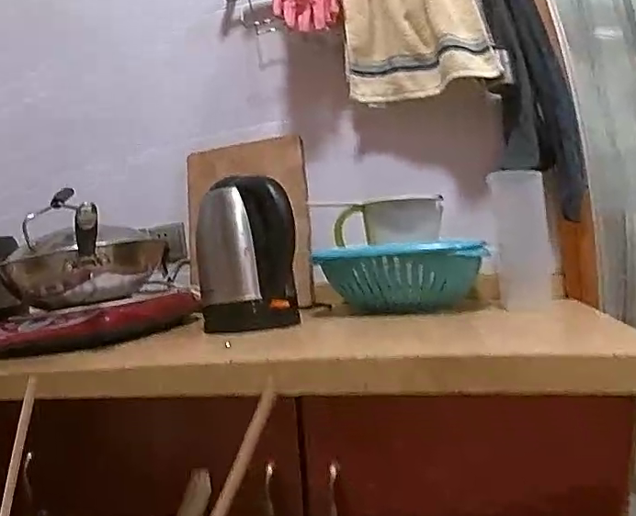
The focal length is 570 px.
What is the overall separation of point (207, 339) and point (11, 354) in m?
0.352

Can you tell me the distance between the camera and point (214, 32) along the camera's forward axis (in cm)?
120.4

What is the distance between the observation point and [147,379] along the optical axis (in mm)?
610

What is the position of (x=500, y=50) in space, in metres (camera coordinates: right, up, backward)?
(0.354, 0.401, -0.975)

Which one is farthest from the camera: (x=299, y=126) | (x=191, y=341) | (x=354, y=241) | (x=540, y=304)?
(x=299, y=126)

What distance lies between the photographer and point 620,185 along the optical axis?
1.255 m

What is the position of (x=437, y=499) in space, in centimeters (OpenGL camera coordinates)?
(13.6, -24.3, -54.9)

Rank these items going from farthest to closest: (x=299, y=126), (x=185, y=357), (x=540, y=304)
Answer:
1. (x=299, y=126)
2. (x=540, y=304)
3. (x=185, y=357)

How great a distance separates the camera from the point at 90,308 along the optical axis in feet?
2.742

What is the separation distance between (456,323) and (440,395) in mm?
207

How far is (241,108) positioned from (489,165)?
0.523m

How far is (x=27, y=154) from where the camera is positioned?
132.9cm

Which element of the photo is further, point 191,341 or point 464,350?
point 191,341

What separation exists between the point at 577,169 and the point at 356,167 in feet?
1.445

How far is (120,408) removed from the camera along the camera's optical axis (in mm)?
633

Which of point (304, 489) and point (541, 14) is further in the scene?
point (541, 14)

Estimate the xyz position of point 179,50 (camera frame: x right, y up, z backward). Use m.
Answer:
(-0.284, 0.495, -1.224)

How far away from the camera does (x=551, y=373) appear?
508mm

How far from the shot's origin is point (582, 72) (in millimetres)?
1275

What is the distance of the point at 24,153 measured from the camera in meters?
1.331

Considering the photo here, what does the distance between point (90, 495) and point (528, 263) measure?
72.7 cm

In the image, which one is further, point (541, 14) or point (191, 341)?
point (541, 14)

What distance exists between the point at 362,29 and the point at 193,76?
0.403 m
